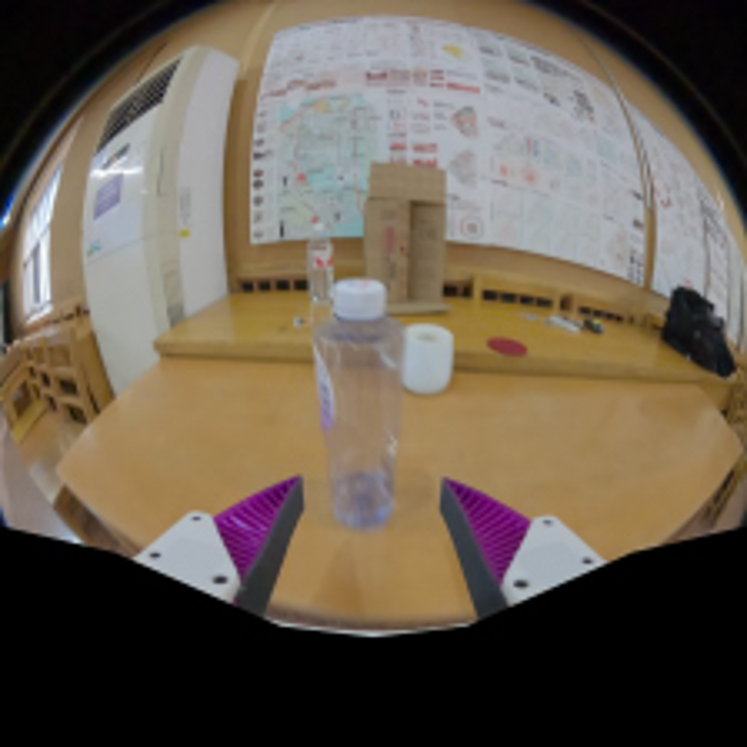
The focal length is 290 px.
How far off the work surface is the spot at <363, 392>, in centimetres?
16.7cm
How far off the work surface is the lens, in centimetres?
27.0cm
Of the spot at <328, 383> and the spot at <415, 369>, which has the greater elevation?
The spot at <328, 383>
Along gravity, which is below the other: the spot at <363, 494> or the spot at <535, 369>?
The spot at <535, 369>
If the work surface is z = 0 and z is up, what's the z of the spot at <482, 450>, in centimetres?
0.0cm
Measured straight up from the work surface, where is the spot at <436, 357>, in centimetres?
7.2cm
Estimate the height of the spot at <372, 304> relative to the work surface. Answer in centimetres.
22.1cm
